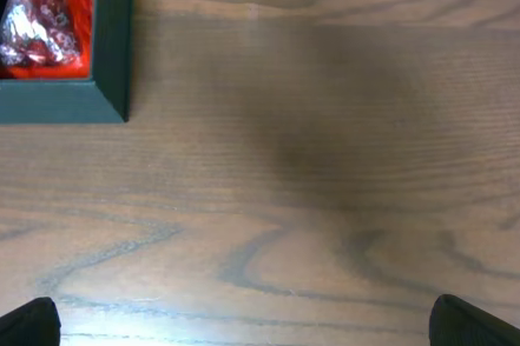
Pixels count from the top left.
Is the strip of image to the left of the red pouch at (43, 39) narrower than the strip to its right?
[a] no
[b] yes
b
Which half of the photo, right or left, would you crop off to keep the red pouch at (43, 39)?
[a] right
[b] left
a
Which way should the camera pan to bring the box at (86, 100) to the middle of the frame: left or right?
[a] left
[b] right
a
